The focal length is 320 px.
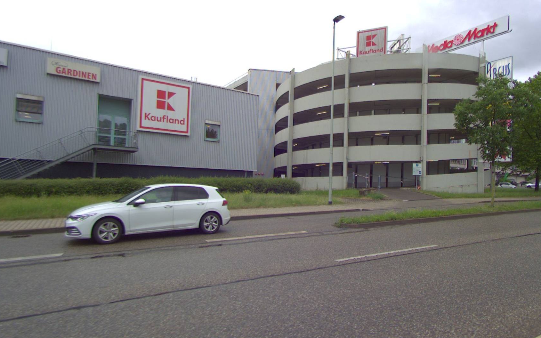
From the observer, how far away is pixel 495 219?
1151cm

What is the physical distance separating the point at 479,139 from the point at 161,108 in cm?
2154

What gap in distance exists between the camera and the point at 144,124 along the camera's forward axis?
24545 mm

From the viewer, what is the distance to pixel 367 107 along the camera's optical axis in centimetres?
3437

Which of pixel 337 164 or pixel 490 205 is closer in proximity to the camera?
pixel 490 205

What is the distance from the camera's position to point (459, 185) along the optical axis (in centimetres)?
3052

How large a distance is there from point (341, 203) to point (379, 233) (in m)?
9.35

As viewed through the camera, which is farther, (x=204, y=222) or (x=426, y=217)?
(x=426, y=217)

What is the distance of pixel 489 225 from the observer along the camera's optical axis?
990 cm

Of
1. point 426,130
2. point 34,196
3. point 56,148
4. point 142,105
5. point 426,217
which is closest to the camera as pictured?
point 426,217

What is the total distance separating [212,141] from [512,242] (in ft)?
77.1

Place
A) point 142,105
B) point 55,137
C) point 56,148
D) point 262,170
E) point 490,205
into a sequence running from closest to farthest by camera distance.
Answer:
point 490,205, point 55,137, point 56,148, point 142,105, point 262,170

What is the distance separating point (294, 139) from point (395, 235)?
1199 inches

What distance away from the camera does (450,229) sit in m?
9.12

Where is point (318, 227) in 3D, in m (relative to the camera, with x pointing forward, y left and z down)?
(10.00, -1.54, 1.80)

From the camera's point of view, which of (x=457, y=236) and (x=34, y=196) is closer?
(x=457, y=236)

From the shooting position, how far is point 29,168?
19240 millimetres

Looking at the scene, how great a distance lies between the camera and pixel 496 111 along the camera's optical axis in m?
14.4

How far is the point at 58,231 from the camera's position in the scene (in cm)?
959

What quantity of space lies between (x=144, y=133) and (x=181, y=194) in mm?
17478

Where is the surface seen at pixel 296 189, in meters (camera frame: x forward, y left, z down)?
(22.91, -1.92, 1.44)

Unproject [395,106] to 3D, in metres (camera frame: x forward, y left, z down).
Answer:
(34.16, -13.81, -6.62)

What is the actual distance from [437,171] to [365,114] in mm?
12327
